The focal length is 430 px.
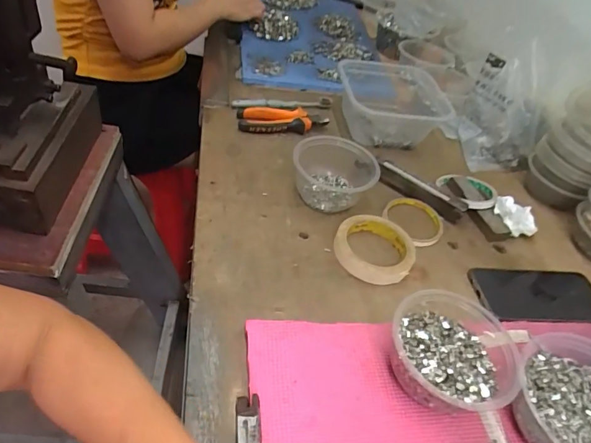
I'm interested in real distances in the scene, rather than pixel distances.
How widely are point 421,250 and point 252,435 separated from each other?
328 mm

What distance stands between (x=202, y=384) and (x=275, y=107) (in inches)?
18.80

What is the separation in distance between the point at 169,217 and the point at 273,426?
0.871 metres

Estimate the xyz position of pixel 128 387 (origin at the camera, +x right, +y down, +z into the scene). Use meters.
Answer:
(-0.127, 0.126, 0.319)

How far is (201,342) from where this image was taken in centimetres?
43.1

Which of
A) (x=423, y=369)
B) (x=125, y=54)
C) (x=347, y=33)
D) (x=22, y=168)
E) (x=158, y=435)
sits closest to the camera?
(x=158, y=435)

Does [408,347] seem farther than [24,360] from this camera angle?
Yes

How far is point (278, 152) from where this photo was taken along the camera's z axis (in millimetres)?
674

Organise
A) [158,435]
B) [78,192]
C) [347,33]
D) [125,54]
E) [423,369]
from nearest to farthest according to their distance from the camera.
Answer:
[158,435]
[423,369]
[78,192]
[125,54]
[347,33]

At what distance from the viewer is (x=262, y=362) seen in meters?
0.414

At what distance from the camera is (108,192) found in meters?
0.718

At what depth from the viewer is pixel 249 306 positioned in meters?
0.467

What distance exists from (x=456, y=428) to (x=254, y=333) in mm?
206

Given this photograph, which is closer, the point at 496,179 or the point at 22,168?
the point at 22,168

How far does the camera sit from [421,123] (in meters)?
0.709

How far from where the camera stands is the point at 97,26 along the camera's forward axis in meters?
0.777

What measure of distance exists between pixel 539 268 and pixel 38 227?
65.1 cm

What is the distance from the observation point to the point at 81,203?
0.572m

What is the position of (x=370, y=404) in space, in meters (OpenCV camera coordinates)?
(0.070, 0.172, 0.412)

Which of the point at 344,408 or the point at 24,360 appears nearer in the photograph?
the point at 24,360

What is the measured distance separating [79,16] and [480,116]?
754 mm

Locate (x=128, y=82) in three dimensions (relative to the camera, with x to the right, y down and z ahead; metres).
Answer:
(-0.346, -0.289, 0.871)

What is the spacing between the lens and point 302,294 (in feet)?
1.607
